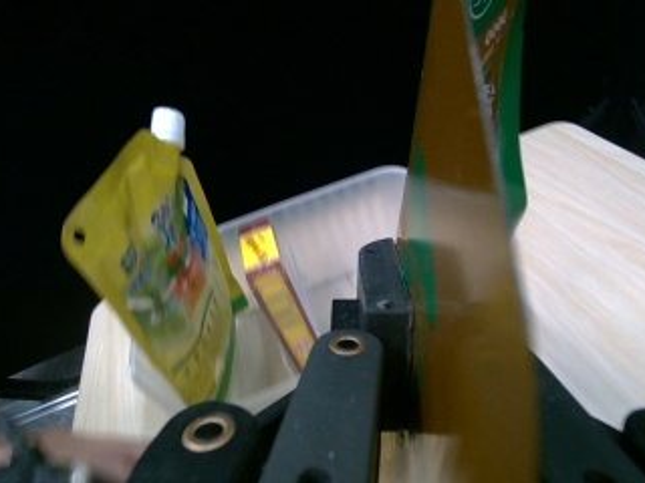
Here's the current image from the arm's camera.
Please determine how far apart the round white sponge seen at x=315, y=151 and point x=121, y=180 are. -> I can't answer that: there isn't a round white sponge in the photo.
Find any pouch. Give the pixel, then the depth in inches. -> x=162, y=272, 10.3 in
